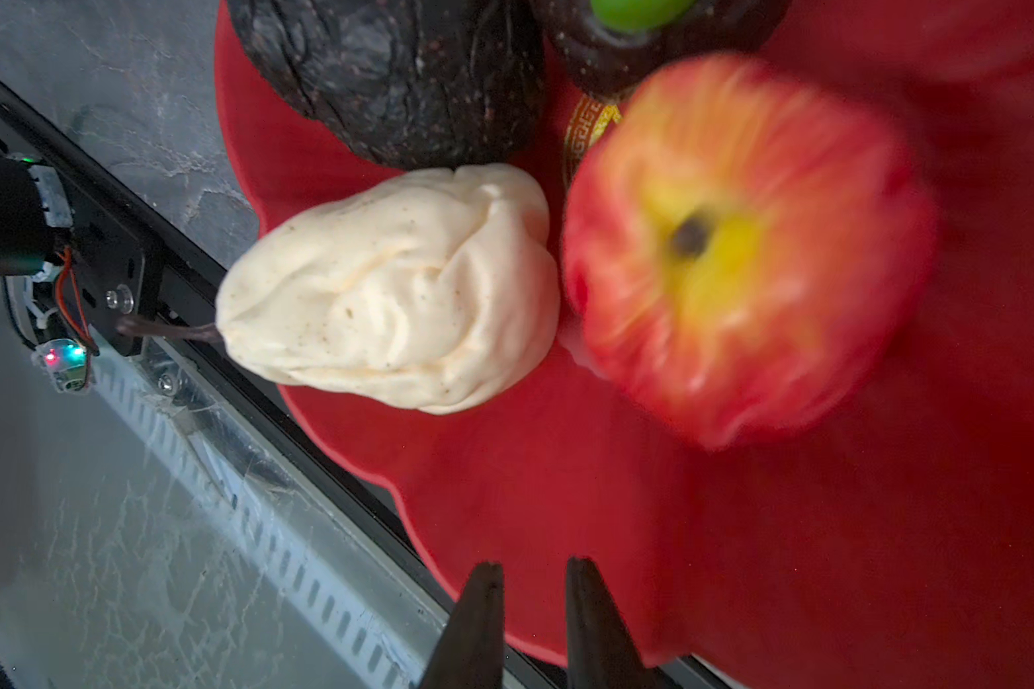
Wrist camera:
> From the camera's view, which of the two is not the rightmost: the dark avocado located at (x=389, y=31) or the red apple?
the dark avocado
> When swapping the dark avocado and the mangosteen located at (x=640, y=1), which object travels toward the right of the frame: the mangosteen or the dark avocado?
the dark avocado
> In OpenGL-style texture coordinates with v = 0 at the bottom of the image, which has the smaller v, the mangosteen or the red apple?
the red apple
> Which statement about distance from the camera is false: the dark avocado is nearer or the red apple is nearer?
the dark avocado is nearer
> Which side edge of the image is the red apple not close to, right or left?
left
